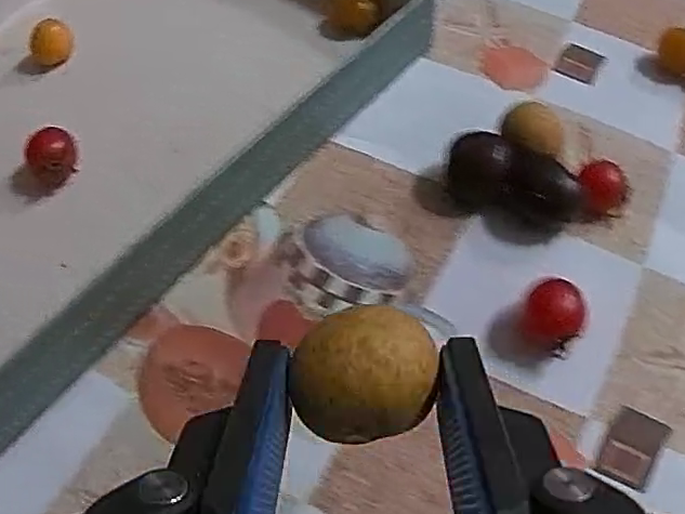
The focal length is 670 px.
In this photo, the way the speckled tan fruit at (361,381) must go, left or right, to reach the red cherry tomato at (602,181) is right.
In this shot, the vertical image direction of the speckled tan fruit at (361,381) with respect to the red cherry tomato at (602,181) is down.
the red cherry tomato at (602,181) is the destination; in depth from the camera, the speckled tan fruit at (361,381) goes farther
